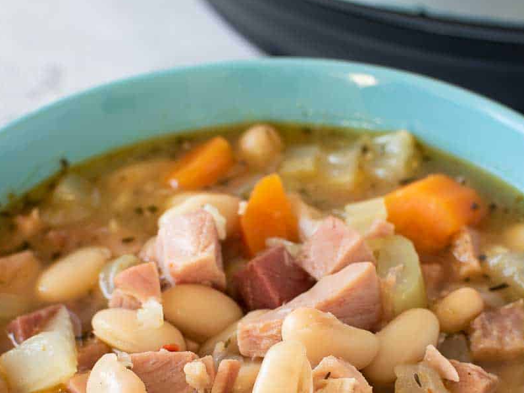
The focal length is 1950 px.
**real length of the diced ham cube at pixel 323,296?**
2.8 cm

